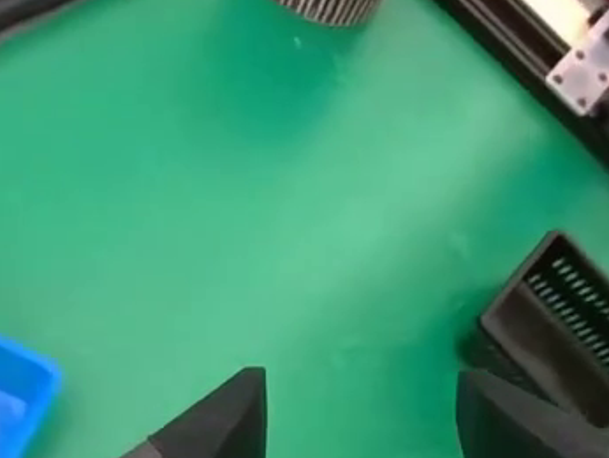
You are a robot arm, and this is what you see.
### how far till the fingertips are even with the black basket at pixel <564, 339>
11.8 in

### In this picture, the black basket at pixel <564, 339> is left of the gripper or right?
Right

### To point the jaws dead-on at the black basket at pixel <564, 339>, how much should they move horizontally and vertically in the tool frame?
Right: 7.2 in, down: 4.7 in

